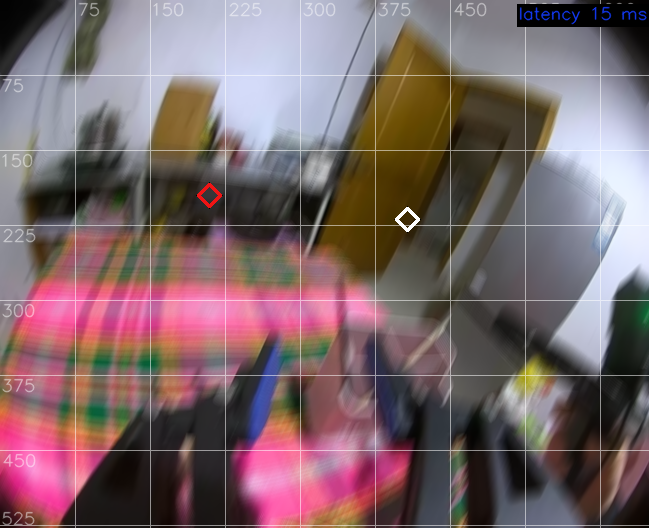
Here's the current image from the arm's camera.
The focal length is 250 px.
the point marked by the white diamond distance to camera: 76.8 inches
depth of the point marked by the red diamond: 52.3 inches
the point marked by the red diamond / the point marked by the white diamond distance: 59.7 inches
